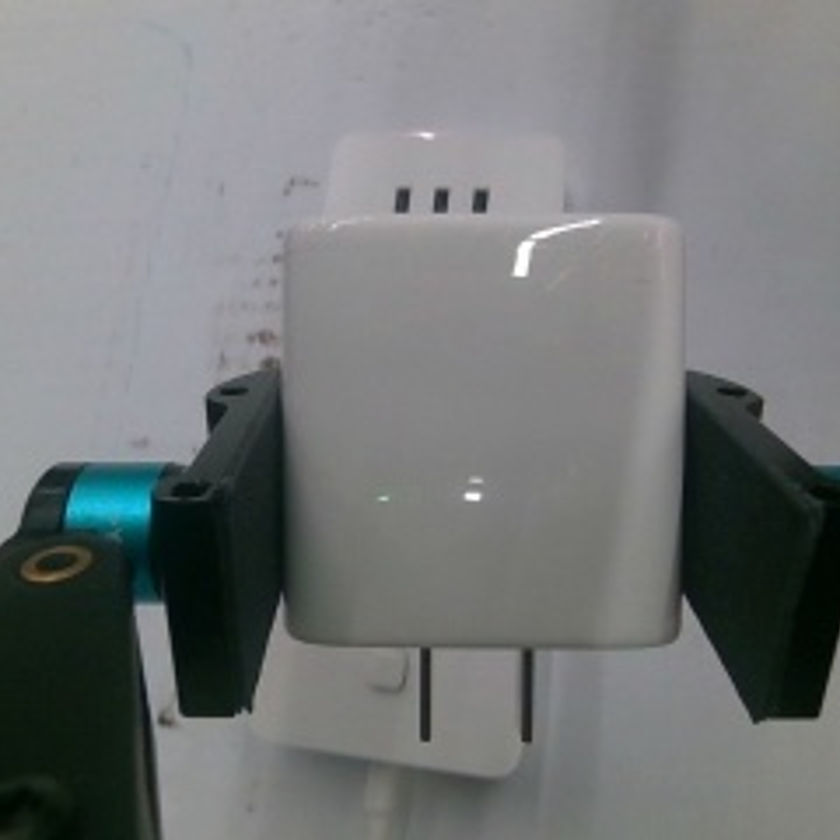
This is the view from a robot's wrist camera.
Input: In the real world, how wide is the white charger block at 484,330? Tell me briefly.
Output: Close to 47 mm.
